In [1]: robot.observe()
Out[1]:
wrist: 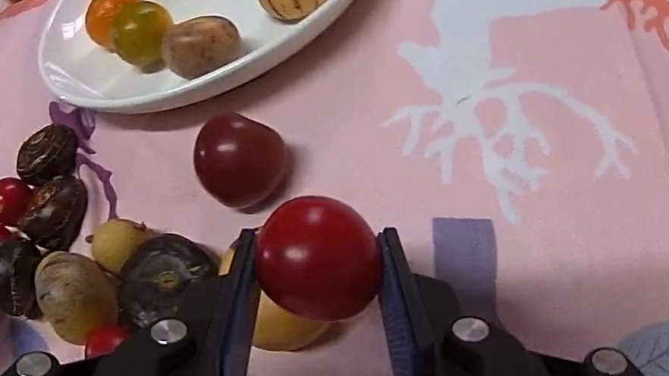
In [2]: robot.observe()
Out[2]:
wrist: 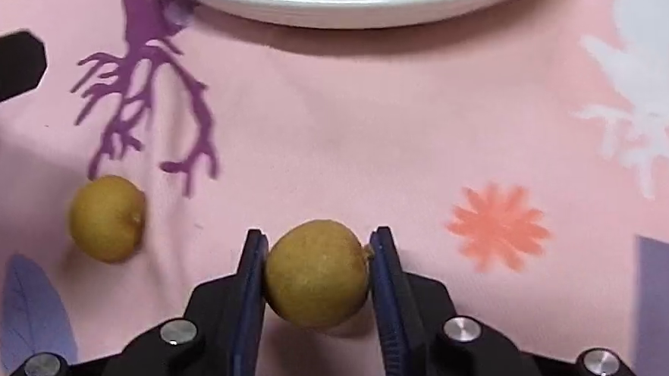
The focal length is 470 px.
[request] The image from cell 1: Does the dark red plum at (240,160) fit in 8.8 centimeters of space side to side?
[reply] yes
